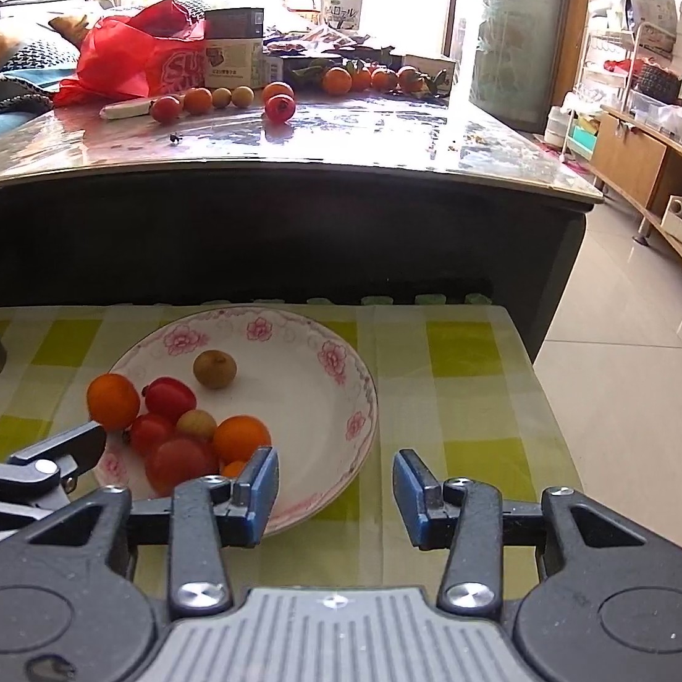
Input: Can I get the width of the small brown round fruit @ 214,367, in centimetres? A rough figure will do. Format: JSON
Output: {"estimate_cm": 3}
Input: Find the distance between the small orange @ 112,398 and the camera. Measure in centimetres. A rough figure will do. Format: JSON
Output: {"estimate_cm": 25}
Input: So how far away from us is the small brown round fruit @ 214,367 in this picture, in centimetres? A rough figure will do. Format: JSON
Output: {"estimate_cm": 30}
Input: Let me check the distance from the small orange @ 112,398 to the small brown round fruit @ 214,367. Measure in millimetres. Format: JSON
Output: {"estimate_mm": 74}
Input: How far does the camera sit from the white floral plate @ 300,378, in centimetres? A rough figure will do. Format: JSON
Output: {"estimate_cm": 31}
